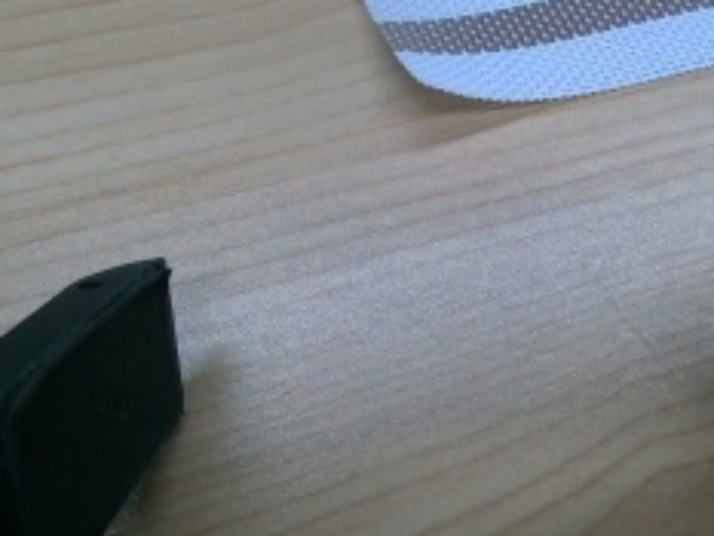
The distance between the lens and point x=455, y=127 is 0.121 meters.
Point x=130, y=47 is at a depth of 0.132 meters.
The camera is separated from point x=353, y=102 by 0.124 meters.
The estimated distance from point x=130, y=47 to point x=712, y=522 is 0.129 meters.
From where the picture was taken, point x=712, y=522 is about 0.089 meters away.
